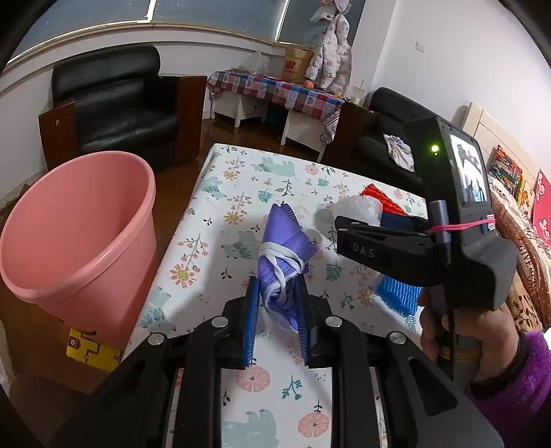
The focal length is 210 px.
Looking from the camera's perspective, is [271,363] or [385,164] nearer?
[271,363]

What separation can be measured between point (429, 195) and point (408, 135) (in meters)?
0.039

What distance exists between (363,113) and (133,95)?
145.7 cm

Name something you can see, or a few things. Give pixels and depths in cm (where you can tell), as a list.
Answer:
- yellow box (93, 348)
- purple face mask (282, 262): 13.0 cm
- pink bin (75, 228)
- bed (523, 220)

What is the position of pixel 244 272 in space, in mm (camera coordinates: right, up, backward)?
(-28, -40, -183)

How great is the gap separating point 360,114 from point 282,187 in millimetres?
1200

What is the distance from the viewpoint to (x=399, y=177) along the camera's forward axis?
1129 millimetres

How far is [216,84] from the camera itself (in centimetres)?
163.4

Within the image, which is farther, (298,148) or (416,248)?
(298,148)

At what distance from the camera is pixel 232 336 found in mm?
74

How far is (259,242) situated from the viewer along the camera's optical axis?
214mm

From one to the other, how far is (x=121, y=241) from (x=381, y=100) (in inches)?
77.71

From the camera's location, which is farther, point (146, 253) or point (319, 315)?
point (146, 253)

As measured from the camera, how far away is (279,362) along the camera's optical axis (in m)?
0.131

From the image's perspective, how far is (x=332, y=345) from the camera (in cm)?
6.9

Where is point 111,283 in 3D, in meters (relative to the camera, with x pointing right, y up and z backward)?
(-0.135, -0.046, -0.130)

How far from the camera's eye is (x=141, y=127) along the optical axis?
2.555 feet

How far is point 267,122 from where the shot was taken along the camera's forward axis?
6.796 ft
